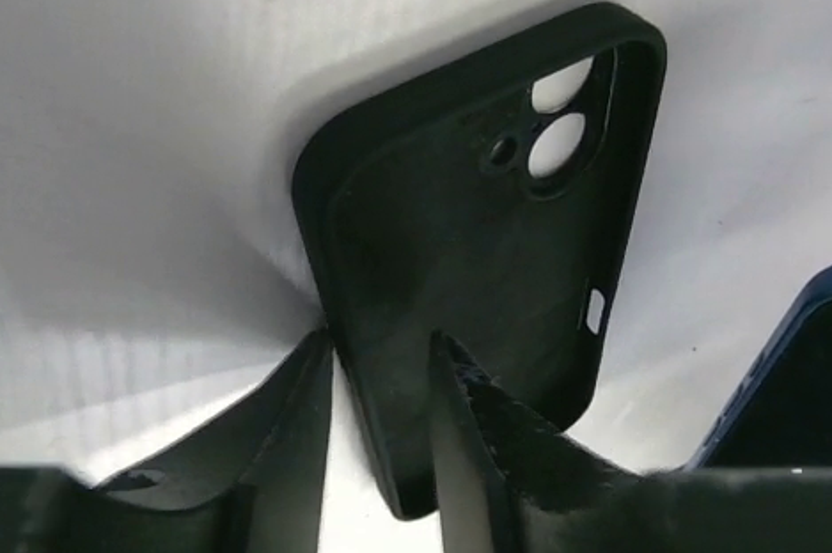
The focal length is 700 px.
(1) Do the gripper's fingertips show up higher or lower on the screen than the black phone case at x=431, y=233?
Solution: The gripper's fingertips are lower in the image.
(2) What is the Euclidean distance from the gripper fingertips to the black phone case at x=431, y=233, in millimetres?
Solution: Distance is 28 mm.
